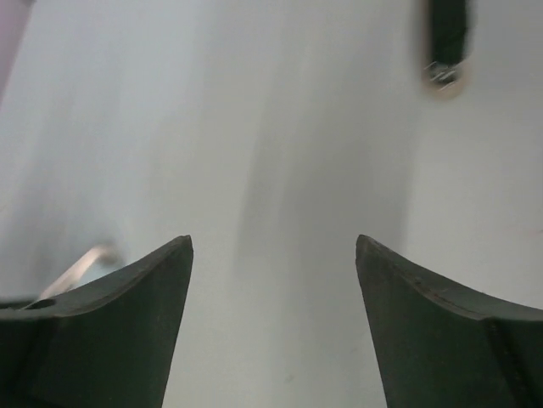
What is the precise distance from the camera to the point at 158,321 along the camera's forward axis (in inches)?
4.16

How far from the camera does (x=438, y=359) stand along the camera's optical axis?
0.072m

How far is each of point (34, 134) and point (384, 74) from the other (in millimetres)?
513

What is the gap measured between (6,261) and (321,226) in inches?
17.75

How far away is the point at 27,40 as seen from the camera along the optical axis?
58.4 cm

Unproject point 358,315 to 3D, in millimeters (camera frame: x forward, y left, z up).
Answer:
(253, -67, -89)

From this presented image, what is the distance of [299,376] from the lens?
260mm

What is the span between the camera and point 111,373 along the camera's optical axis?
0.076 m

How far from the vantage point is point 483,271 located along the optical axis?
0.227 metres

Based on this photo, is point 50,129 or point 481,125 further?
point 50,129

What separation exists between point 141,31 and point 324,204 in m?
0.373

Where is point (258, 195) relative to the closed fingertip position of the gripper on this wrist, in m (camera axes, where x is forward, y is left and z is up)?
(0.169, 0.012, 0.022)

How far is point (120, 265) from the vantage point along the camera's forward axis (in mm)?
368

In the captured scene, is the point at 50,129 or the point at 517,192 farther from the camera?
the point at 50,129

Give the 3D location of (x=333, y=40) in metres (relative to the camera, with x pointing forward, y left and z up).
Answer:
(0.329, -0.061, 0.162)

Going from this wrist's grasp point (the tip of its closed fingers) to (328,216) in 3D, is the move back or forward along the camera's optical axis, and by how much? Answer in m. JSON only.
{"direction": "forward", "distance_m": 0.134}

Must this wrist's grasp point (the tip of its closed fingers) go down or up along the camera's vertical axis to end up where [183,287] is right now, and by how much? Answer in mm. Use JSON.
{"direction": "down", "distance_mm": 19}

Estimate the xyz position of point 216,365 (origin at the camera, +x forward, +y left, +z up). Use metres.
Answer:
(0.293, 0.050, -0.148)

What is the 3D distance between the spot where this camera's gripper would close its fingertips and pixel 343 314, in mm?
143

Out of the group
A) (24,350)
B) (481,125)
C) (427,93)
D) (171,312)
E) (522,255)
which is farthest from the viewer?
(427,93)

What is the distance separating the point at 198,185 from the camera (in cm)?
35.2

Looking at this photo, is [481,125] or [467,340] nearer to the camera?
[467,340]

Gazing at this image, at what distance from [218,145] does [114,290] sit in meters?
0.284

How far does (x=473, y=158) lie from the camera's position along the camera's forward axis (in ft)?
0.822

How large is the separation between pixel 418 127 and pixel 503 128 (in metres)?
0.061

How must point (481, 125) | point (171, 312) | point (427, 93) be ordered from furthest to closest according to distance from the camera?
point (427, 93)
point (481, 125)
point (171, 312)

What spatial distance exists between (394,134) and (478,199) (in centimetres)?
8.4
